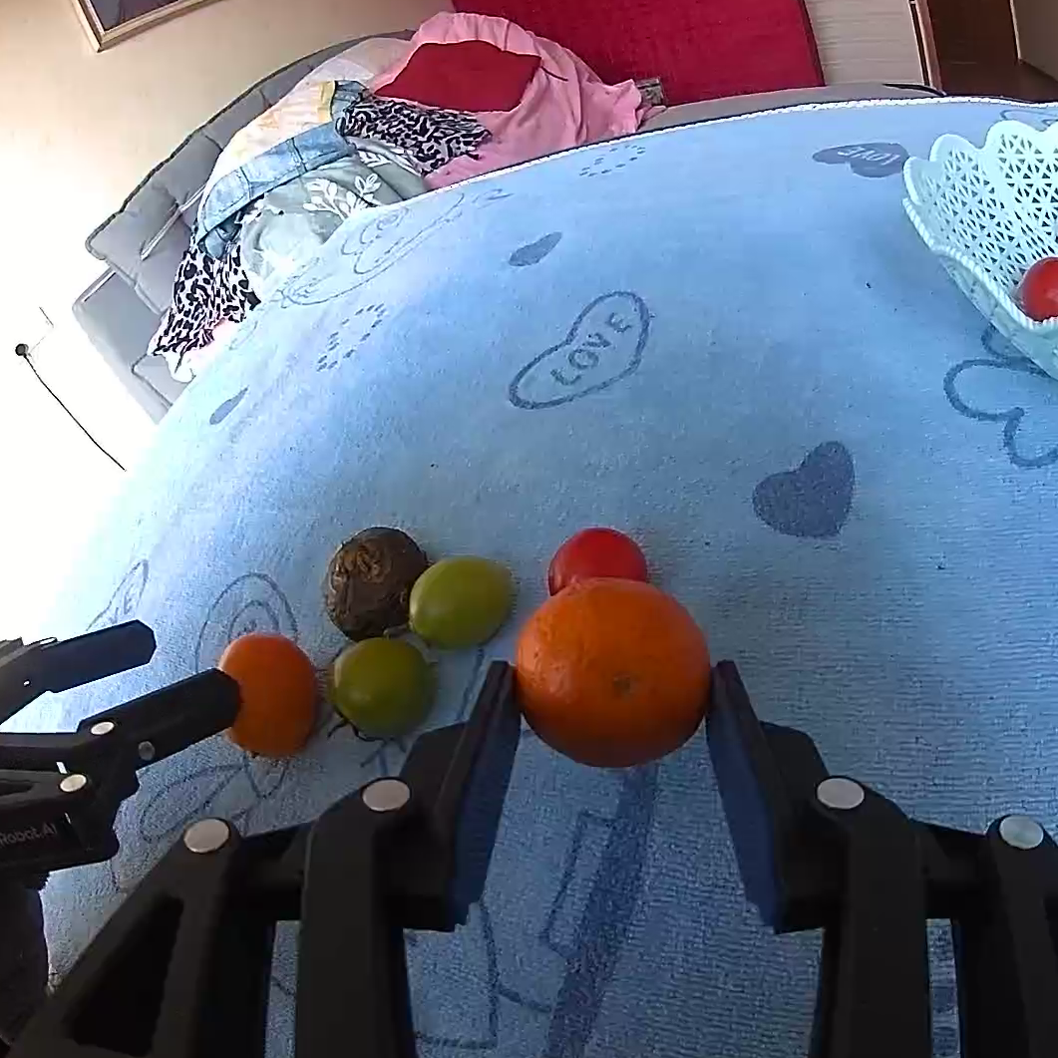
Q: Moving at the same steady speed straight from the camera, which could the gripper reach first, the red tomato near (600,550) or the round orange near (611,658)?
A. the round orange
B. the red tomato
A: A.
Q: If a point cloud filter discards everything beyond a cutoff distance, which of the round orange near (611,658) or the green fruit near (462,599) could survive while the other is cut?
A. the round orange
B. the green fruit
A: A.
